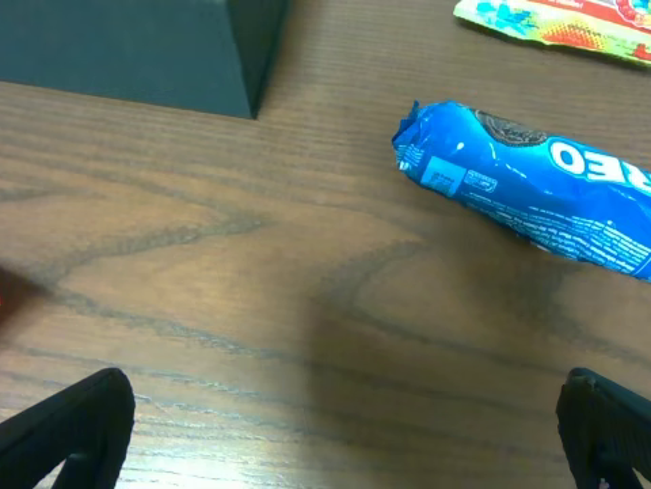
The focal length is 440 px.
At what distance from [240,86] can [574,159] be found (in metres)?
0.16

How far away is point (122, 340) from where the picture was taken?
202mm

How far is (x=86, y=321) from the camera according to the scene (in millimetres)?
205

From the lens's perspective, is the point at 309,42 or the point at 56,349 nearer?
the point at 56,349

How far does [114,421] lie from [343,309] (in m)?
0.13

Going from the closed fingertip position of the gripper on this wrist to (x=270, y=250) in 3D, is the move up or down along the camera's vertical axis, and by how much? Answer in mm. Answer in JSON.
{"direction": "up", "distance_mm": 31}

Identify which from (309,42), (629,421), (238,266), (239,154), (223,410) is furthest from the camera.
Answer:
(309,42)

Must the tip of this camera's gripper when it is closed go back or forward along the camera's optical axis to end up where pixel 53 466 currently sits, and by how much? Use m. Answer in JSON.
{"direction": "back", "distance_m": 0.022}

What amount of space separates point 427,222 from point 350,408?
0.321ft

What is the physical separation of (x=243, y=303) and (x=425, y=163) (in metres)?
0.11

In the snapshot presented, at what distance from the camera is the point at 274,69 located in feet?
0.85

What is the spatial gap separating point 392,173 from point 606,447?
0.17m

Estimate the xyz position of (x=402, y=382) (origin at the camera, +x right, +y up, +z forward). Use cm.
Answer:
(3.4, -6.1, 19.5)

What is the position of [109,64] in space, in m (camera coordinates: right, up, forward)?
(-0.108, 0.090, 0.222)

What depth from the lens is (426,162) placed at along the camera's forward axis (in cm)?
20.1

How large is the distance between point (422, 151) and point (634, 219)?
96mm

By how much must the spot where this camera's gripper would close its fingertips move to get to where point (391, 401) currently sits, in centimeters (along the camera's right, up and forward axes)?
(2.5, -3.4, 9.8)

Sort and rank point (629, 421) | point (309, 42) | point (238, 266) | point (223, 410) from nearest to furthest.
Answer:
point (629, 421) < point (223, 410) < point (238, 266) < point (309, 42)

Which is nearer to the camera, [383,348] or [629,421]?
[629,421]

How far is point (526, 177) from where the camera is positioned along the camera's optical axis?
0.19 meters

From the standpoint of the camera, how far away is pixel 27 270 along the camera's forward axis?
213mm

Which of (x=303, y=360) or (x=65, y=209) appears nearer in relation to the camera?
(x=303, y=360)

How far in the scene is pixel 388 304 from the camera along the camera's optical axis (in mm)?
208

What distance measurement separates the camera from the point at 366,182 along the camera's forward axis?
232 millimetres

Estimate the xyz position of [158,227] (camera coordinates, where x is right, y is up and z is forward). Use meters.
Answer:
(-0.083, 0.008, 0.222)

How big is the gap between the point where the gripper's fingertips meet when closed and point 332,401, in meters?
0.10

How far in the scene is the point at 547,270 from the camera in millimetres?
214
